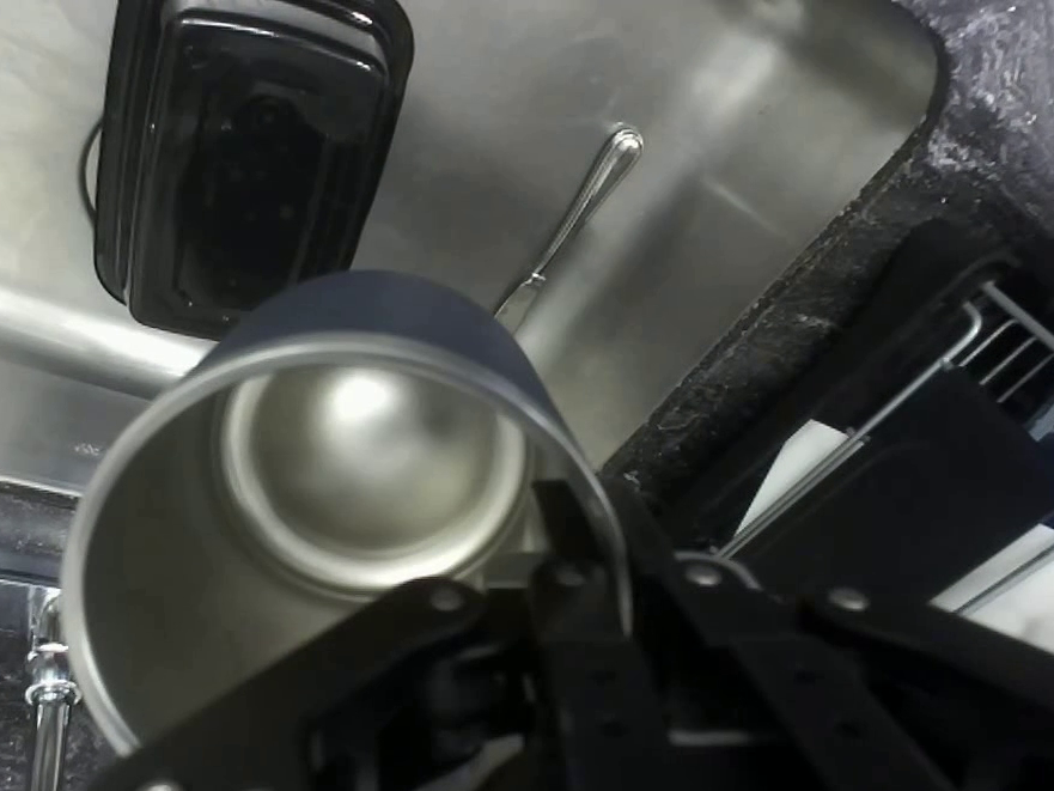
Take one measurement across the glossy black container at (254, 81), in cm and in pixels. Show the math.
True size ≈ 14.6 cm
Opposite edges: (102, 147), (378, 178)
Apparent size = √((378 − 102)² + (178 − 147)²) = 278 px
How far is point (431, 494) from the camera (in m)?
0.232
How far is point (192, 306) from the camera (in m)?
0.507
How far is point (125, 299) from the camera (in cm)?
51.7
